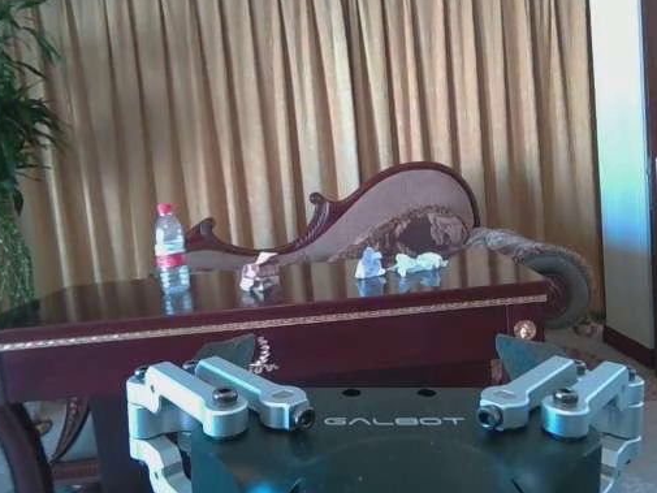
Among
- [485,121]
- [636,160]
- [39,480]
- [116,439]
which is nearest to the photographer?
[39,480]

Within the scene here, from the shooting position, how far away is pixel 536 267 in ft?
5.587

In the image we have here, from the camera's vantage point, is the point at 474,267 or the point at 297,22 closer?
the point at 474,267

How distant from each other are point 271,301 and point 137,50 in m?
2.565

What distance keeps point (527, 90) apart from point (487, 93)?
242 mm

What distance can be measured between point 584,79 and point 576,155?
45.7cm

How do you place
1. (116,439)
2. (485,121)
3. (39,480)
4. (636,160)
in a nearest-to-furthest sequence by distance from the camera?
(39,480) → (116,439) → (636,160) → (485,121)

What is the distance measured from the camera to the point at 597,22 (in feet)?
8.184

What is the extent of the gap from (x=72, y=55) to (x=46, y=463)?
2.632 meters

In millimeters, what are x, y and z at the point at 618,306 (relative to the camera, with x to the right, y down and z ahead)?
(1519, 314, 2594)

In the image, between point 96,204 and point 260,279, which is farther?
point 96,204

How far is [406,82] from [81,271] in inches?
90.30

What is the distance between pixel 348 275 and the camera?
119.0 centimetres

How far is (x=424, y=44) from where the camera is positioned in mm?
3001

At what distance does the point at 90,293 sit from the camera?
1.312 metres

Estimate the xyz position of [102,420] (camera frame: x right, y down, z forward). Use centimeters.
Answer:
(-63.1, 48.7, 146.5)

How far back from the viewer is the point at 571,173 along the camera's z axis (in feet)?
10.032

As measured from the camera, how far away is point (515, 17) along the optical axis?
295.0 cm

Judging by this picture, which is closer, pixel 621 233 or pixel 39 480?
pixel 39 480

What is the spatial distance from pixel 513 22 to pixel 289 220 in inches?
71.19

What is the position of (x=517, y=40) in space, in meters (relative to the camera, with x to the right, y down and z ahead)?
(1.141, -1.244, 2.969)

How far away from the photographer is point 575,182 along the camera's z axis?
3.063 metres

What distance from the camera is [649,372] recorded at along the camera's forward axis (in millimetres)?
2256
